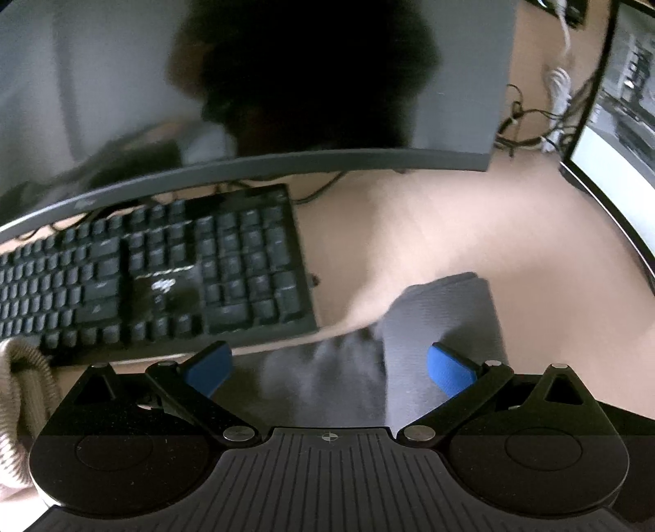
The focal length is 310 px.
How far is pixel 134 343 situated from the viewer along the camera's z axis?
0.625 feet

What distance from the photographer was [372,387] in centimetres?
19.5

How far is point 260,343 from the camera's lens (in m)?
0.211

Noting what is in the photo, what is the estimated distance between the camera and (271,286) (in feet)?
0.711

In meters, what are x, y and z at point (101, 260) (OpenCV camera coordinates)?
(-0.188, -0.008, 0.204)

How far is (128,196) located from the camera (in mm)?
194

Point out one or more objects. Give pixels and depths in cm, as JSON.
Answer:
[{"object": "keyboard", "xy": [164, 270], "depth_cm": 21.5}]

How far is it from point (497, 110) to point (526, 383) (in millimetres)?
219

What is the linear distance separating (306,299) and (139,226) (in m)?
0.153

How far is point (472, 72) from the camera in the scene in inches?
6.92

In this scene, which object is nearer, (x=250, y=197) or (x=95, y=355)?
(x=95, y=355)

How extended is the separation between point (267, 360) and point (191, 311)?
6.6 cm

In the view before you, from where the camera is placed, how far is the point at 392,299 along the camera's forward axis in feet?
0.837

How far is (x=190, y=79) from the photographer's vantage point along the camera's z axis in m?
0.152

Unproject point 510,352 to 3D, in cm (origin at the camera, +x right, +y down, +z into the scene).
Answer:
(15.6, 7.0, 22.5)

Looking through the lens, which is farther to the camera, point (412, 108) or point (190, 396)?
point (412, 108)

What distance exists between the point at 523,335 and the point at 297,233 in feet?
0.721

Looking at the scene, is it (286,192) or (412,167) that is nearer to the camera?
(412,167)
